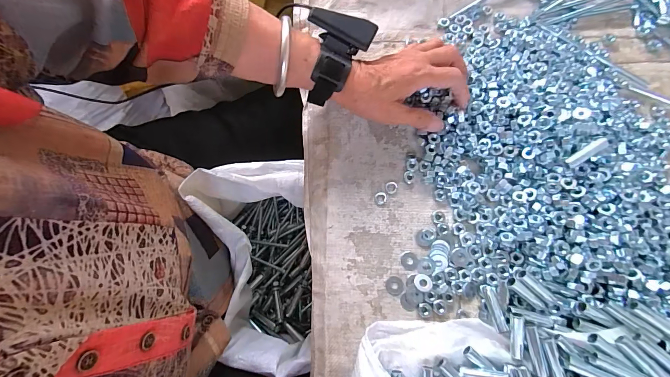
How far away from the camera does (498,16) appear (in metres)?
0.440

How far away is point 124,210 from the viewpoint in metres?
0.244

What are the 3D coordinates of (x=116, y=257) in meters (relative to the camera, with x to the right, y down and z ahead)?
(-0.160, 0.050, 0.239)

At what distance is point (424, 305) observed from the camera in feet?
1.143

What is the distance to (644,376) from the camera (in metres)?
0.292

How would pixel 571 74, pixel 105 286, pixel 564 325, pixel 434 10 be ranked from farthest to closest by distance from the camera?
pixel 434 10 → pixel 571 74 → pixel 564 325 → pixel 105 286

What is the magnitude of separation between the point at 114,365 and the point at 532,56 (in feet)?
1.669

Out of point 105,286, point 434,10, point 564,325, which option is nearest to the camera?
point 105,286

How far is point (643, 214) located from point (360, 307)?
0.304m

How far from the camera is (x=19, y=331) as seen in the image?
0.592ft

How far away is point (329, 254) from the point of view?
1.202 ft

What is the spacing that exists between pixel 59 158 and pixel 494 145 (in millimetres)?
402

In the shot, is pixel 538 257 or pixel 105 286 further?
pixel 538 257

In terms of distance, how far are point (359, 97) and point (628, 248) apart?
0.985 ft

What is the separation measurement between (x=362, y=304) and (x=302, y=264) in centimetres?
19.2

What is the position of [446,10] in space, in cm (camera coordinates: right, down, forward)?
(14.7, -23.5, 44.5)

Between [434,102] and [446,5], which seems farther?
[446,5]

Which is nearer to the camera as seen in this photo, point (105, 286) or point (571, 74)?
point (105, 286)

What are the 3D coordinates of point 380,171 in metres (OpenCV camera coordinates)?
(0.052, -0.020, 0.393)

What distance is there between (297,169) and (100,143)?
0.254 metres

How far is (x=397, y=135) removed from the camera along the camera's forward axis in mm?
404

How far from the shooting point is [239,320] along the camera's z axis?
1.472ft

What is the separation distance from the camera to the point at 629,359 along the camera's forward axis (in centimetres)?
29.8
